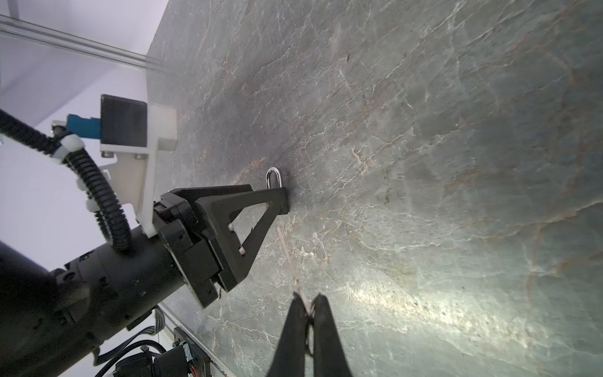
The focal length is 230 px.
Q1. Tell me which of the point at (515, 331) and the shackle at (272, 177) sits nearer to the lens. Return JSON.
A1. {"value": "point at (515, 331)"}

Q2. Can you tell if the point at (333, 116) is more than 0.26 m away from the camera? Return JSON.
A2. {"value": false}

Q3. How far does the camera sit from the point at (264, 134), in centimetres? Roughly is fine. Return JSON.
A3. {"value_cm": 28}

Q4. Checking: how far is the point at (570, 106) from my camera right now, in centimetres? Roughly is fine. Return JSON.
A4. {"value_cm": 10}

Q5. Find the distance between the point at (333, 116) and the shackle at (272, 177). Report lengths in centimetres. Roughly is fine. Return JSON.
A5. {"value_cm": 11}

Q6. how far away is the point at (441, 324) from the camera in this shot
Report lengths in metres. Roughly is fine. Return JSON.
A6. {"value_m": 0.15}

